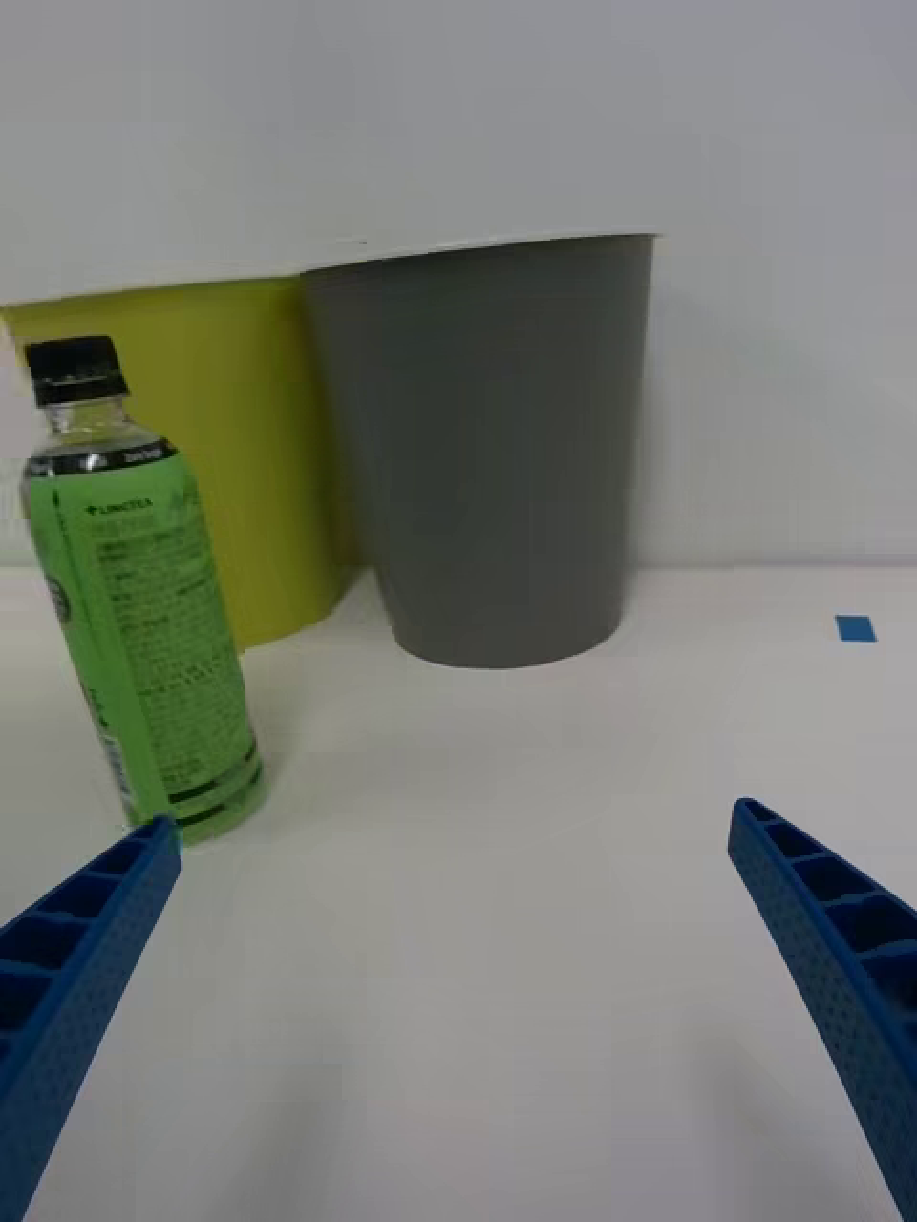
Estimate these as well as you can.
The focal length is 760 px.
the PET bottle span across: 6.1 cm
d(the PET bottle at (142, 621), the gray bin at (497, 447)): 19.4 cm
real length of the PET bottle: 20.4 cm
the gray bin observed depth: 38.5 cm
